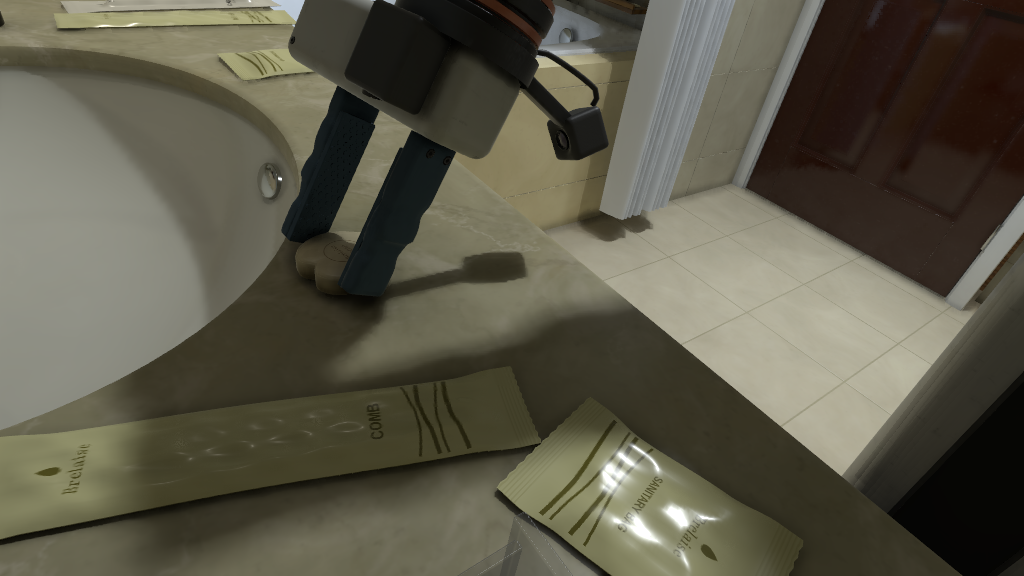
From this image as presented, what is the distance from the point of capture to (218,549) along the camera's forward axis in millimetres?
188

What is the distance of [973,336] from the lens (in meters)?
0.619

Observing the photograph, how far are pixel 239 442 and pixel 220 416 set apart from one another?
0.68 inches

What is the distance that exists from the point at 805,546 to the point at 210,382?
0.247m

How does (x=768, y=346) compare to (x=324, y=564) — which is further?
(x=768, y=346)

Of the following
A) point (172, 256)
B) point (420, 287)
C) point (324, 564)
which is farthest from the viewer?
point (172, 256)

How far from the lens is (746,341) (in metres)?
1.588

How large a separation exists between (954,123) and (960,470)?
61.14 inches

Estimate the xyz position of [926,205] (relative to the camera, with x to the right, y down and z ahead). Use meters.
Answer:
(1.364, -0.272, 1.875)

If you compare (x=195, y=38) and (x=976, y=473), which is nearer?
(x=195, y=38)

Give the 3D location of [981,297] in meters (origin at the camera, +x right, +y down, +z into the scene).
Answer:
(1.567, 0.032, 1.902)

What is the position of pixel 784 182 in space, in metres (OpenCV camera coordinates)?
(1.072, -0.415, 2.241)

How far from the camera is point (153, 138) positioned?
535mm

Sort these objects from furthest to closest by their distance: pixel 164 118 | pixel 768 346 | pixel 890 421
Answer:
pixel 768 346 → pixel 890 421 → pixel 164 118

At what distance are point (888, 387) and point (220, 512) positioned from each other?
1726 millimetres

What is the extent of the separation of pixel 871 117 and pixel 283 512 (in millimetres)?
2268

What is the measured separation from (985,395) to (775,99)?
182.1 centimetres

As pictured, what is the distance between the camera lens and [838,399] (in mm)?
1452

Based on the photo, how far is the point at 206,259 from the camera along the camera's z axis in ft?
1.522

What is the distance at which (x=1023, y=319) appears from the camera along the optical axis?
0.576m

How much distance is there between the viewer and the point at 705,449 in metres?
0.247

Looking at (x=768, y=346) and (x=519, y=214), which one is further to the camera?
(x=768, y=346)

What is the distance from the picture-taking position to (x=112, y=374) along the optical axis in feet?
1.262
